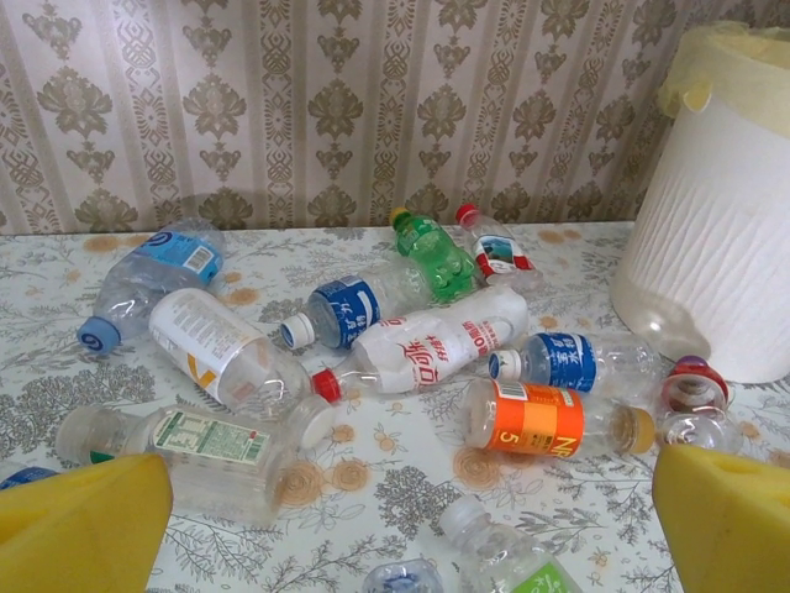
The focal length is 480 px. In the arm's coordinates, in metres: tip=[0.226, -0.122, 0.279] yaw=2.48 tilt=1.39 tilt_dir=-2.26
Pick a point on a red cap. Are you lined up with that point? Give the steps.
Red cap: at (325, 382)
Going straight down, the gripper lands: below the image
Offset right in the image ≈ -0.038 m
Offset up in the image ≈ 0.241 m
Image right, in the arm's axes = (cos(yaw), sin(yaw)) = (cos(2.48), sin(2.48)) = (-0.789, 0.614)
Image up, in the arm's axes = (-sin(yaw), cos(yaw)) = (-0.614, -0.789)
Move = offset right × image right + offset up × image up = -0.038 × (-0.789, 0.614) + 0.241 × (-0.614, -0.789) = (-0.118, -0.213) m
Target = tip + move = (0.226, -0.122) + (-0.118, -0.213) = (0.108, -0.335) m
Length of the move = √((-0.118)² + (-0.213)²) = 0.244 m
Lined up (within 0.02 m)? 0.244 ≥ 0.02, so no
